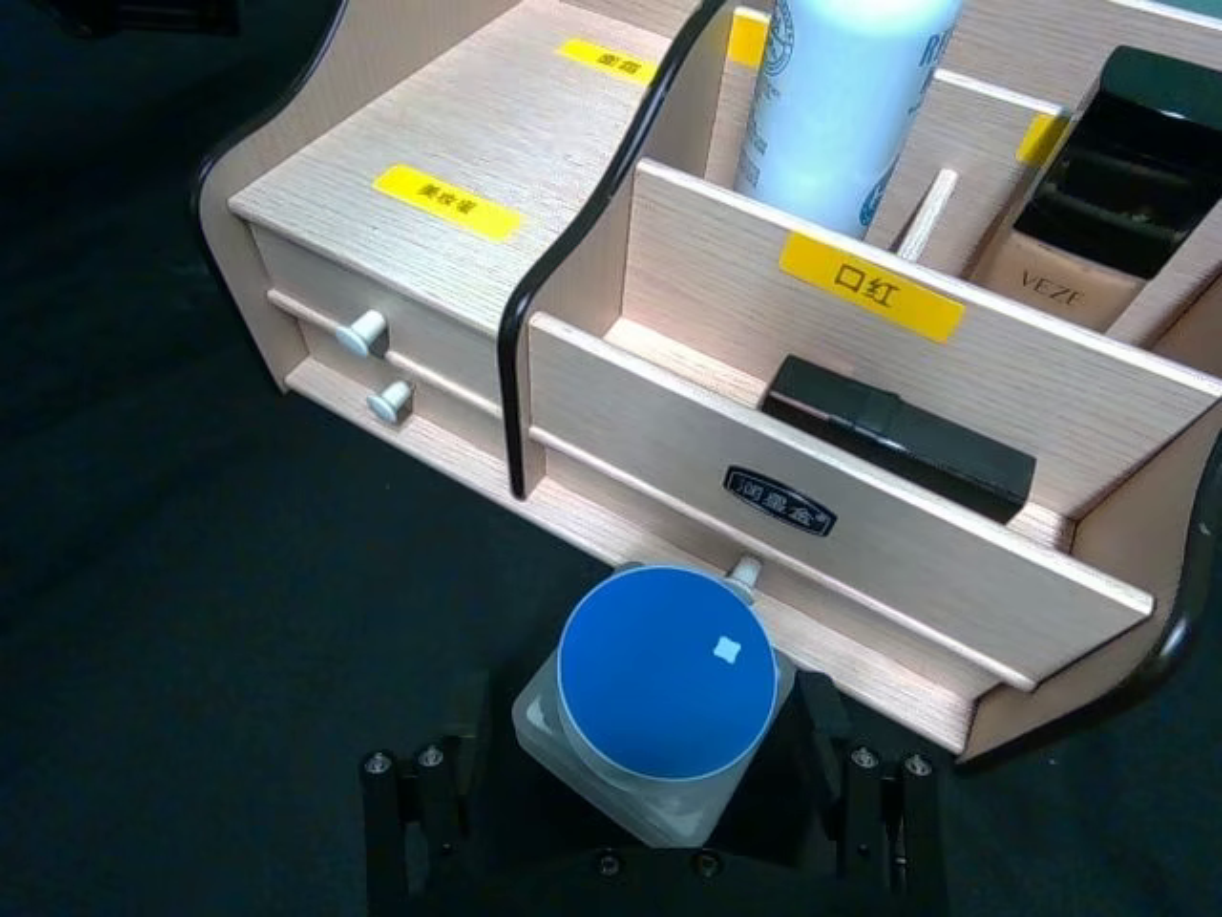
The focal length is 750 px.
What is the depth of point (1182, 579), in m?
0.155
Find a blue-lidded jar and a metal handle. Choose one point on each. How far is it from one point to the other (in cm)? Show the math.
Blue-lidded jar: at (659, 690), depth: about 17.9 cm
Metal handle: at (745, 574), depth: about 23.0 cm
Gap in the image plane: about 3.6 cm
Depth gap = 23.0 - 17.9 = 5.1 cm
Total distance = sqrt(gap in the image plane^2 + depth gap^2) = sqrt(3.6^2 + 5.1^2) = 6.2 cm
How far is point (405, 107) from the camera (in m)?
0.262
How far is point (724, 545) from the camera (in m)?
0.233
